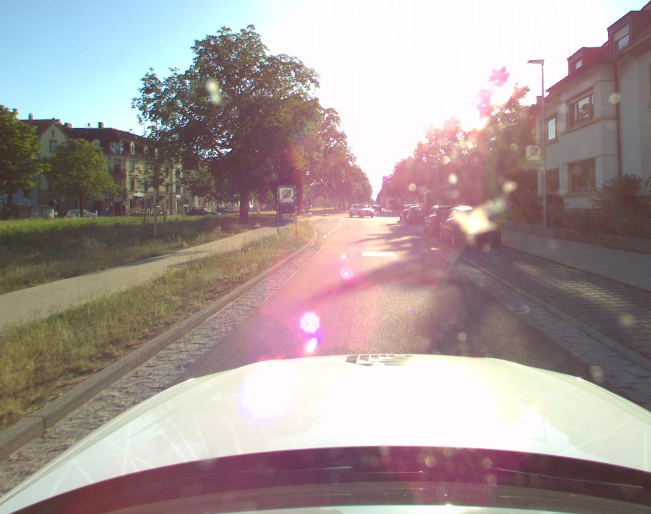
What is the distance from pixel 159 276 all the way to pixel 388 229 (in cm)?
1813

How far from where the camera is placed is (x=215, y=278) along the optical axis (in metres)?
8.60

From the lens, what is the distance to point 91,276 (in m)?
9.50

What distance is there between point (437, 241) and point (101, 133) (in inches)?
3175

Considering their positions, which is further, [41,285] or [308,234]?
[308,234]

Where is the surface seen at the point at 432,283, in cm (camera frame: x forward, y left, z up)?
(796, -215, -51)

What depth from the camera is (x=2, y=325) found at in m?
6.05

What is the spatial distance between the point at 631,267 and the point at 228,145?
66.5 feet

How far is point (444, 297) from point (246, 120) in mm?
18183

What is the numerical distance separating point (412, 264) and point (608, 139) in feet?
36.7

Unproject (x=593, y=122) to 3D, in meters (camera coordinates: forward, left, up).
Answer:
(15.20, -11.24, 5.49)

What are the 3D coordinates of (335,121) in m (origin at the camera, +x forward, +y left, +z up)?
(41.27, -1.22, 14.07)

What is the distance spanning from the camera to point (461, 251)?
43.4 feet

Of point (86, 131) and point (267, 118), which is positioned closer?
point (267, 118)

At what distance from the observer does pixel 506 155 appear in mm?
27245

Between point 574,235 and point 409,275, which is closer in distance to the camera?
point 409,275

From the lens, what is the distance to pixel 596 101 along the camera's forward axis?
1490cm

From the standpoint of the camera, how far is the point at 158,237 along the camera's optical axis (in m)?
15.9

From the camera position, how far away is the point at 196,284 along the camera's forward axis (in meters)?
8.06

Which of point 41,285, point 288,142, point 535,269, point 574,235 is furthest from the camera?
point 288,142

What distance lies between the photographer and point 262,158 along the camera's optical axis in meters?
21.8

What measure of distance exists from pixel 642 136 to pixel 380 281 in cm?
1262

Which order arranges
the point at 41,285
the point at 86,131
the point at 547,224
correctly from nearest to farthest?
the point at 41,285
the point at 547,224
the point at 86,131
